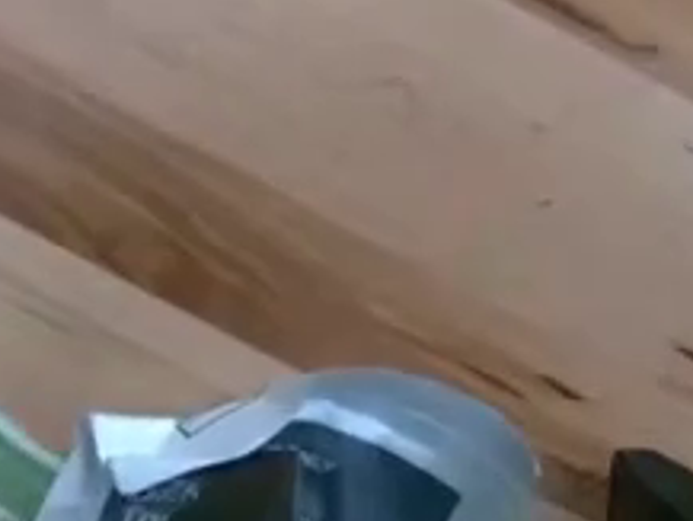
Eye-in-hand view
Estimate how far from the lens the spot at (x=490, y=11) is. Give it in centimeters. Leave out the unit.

10.2

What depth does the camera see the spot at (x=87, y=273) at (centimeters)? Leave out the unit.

11.2

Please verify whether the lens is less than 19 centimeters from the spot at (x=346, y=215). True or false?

true

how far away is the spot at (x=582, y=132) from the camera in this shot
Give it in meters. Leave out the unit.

0.103

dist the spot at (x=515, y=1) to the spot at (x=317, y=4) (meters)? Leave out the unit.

0.019

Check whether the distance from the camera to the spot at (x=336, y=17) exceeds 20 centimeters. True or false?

false

